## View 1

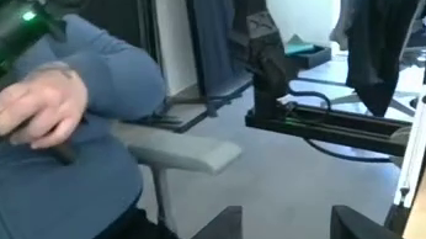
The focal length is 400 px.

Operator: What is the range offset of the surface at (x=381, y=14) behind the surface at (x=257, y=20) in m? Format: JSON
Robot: {"estimate_m": 1.27}
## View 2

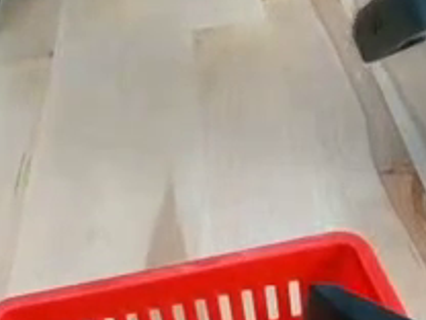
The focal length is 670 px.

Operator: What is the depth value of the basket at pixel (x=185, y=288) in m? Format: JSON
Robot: {"estimate_m": 0.20}
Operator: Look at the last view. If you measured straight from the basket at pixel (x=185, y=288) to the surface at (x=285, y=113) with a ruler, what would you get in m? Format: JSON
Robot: {"estimate_m": 0.16}
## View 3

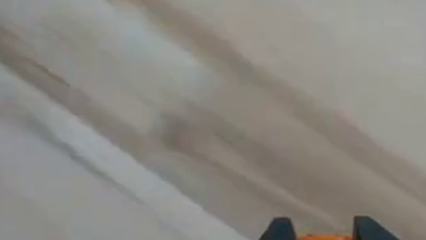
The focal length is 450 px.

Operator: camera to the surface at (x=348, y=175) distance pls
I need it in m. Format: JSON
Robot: {"estimate_m": 0.16}
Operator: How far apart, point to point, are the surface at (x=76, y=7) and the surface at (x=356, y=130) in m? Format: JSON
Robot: {"estimate_m": 0.13}
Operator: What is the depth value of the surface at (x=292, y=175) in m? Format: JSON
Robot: {"estimate_m": 0.16}
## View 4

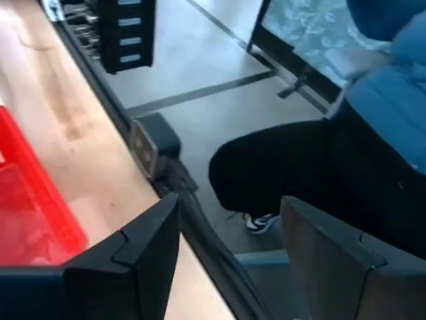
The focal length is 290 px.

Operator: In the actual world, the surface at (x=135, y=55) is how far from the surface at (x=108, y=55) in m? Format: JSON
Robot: {"estimate_m": 0.06}
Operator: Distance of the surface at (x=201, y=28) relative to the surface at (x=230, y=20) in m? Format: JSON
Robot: {"estimate_m": 0.38}
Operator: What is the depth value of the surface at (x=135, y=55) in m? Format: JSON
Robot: {"estimate_m": 0.67}
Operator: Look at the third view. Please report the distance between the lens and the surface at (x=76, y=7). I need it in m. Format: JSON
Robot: {"estimate_m": 0.20}
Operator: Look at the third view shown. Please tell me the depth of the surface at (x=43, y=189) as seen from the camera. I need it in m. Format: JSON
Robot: {"estimate_m": 0.17}
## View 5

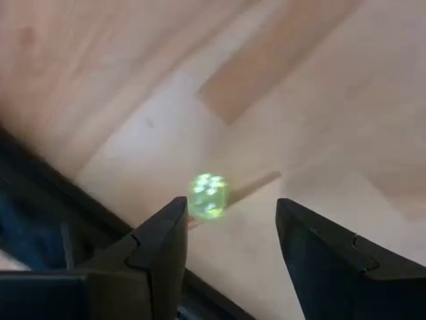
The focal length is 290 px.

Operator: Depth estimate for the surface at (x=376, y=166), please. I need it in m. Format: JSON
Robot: {"estimate_m": 0.10}
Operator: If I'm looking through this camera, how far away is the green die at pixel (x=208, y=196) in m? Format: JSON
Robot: {"estimate_m": 0.12}
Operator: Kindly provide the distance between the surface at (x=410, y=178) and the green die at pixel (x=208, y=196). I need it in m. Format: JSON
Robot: {"estimate_m": 0.07}
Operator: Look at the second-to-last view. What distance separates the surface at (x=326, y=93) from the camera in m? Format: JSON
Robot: {"estimate_m": 1.89}
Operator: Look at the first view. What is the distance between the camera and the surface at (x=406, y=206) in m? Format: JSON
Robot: {"estimate_m": 0.43}
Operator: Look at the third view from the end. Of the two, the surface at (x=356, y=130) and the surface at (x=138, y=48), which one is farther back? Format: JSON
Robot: {"estimate": "surface at (x=138, y=48)"}
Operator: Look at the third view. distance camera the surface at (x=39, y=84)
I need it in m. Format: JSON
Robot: {"estimate_m": 0.19}
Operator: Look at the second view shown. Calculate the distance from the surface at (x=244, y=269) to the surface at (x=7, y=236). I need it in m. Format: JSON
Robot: {"estimate_m": 0.14}
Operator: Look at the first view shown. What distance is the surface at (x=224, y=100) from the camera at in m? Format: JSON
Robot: {"estimate_m": 2.81}
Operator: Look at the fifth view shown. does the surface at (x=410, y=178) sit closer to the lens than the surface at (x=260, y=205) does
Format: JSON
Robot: {"estimate": true}
